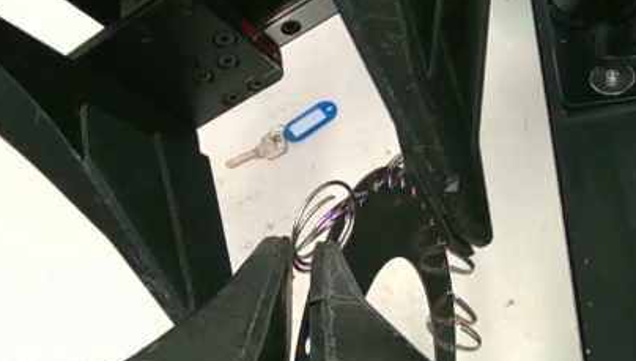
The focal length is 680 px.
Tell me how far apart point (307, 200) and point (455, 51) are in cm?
34.5

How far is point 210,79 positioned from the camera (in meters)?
0.209

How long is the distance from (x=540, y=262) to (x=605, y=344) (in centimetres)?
6.4

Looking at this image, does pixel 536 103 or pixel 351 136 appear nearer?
pixel 536 103

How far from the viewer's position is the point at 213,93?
0.703ft

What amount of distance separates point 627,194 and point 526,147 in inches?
3.03

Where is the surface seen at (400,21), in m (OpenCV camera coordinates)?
(0.017, -0.033, 0.140)

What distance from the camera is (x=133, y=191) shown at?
0.598 feet

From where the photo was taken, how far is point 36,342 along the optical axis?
52.5 centimetres

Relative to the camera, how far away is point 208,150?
579mm

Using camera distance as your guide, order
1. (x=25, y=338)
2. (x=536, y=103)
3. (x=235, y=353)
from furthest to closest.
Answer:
(x=25, y=338) > (x=536, y=103) > (x=235, y=353)

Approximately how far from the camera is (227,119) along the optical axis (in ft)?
1.943

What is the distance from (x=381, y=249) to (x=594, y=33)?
39.7 centimetres

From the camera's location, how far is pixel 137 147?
7.61 inches

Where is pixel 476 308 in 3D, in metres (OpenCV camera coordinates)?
(0.099, 0.080, 0.427)

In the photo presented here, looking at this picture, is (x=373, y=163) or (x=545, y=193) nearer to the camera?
(x=545, y=193)

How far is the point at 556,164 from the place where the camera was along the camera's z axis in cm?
46.4
